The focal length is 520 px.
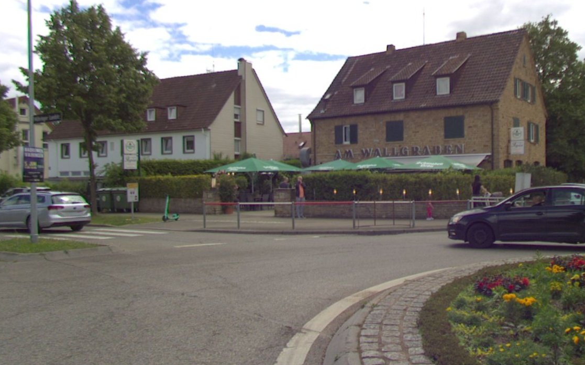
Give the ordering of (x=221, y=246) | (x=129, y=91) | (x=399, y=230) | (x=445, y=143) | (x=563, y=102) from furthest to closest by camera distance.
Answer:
(x=563, y=102) > (x=445, y=143) > (x=129, y=91) > (x=399, y=230) > (x=221, y=246)

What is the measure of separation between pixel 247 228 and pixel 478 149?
1854cm

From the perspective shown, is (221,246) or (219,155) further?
(219,155)

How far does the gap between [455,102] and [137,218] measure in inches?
793

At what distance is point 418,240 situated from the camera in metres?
14.4

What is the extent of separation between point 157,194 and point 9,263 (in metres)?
19.4

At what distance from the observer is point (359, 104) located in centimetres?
3847

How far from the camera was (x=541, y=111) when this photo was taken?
38.7 metres

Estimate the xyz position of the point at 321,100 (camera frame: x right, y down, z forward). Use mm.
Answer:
(2425, -6416, 41944)

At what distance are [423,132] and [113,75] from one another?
1937 centimetres

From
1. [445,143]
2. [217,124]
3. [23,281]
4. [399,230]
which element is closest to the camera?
[23,281]

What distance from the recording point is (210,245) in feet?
47.7

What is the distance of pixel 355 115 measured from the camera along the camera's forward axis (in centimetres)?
3765

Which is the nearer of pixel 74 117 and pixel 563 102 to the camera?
pixel 74 117

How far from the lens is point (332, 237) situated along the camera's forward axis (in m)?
16.3

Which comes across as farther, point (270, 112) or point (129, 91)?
point (270, 112)

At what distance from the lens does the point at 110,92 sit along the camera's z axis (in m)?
24.8

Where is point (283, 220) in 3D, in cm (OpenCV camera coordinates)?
(-34, 159, 2258)

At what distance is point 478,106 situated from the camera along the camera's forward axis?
31814mm

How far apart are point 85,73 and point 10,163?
4015 centimetres

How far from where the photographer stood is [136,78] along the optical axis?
26.9 m

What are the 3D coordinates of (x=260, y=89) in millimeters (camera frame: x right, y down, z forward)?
(-2842, -8293, 48116)

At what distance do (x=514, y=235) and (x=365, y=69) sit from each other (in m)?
32.4
